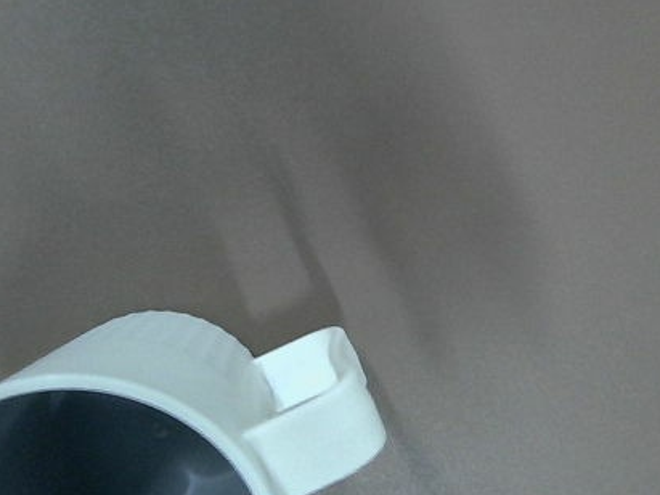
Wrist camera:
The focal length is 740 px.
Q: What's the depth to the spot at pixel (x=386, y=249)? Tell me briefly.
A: Roughly 0.242 m.
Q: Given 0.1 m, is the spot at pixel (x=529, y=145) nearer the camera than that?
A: No.
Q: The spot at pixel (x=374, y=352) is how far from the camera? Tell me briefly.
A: Around 0.244 m.
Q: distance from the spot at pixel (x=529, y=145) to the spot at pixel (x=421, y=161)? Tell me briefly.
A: Close to 0.034 m.
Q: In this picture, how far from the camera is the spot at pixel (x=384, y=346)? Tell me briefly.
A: Roughly 0.244 m.
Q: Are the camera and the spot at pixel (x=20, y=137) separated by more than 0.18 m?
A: Yes.
